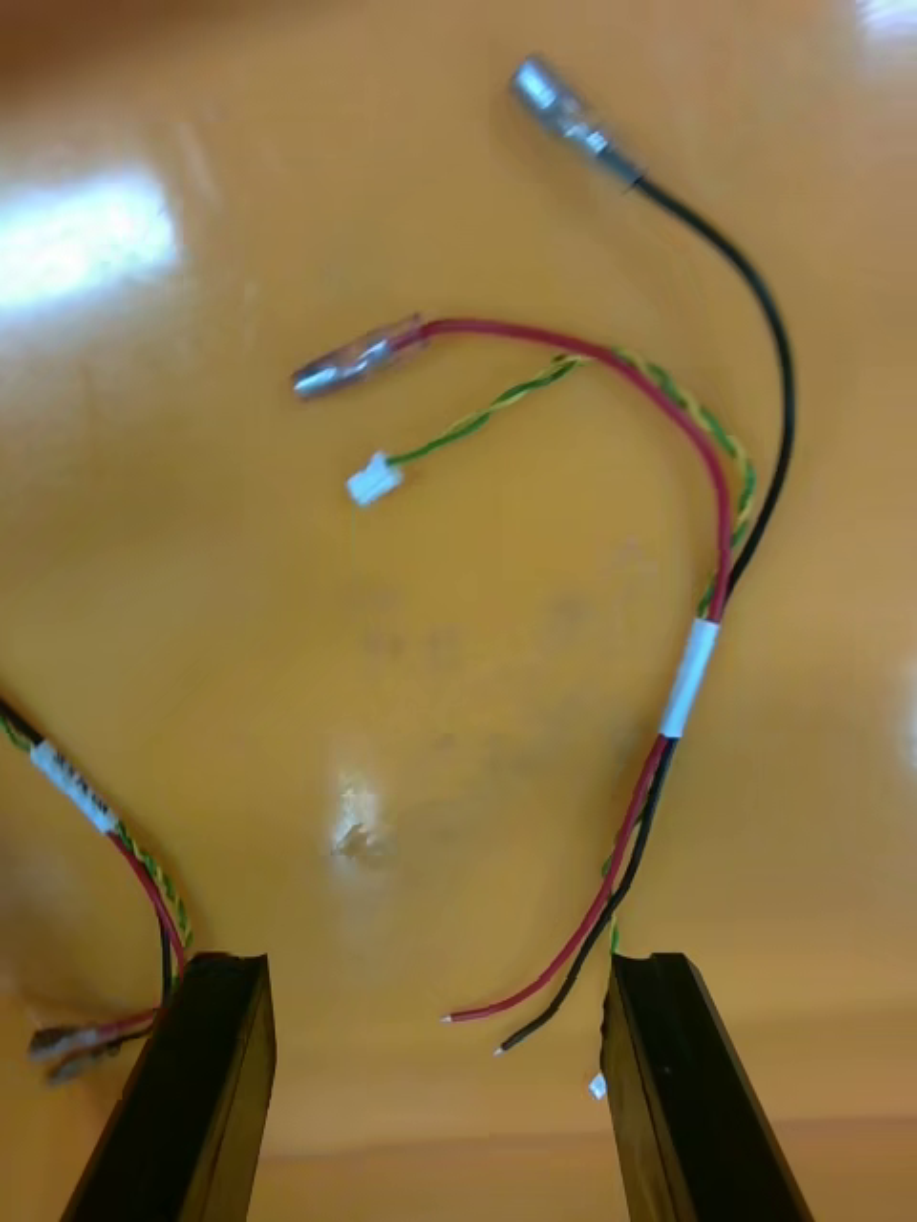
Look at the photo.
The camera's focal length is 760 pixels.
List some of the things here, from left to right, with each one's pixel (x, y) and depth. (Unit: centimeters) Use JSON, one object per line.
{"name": "red and black wire harness", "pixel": [71, 1049], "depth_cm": 19.8}
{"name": "red and black wire harness", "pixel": [344, 365], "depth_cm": 12.3}

